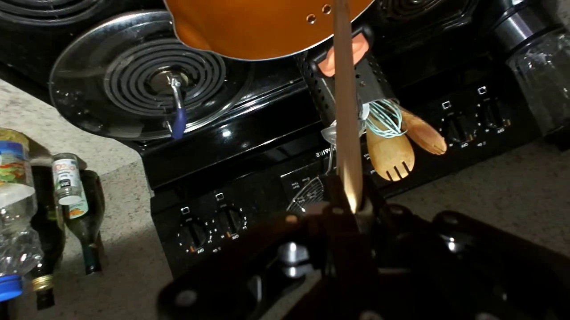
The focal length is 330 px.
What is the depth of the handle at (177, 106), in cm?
51.2
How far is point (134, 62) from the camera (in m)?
0.460
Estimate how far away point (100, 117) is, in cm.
54.7
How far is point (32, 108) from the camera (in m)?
0.540
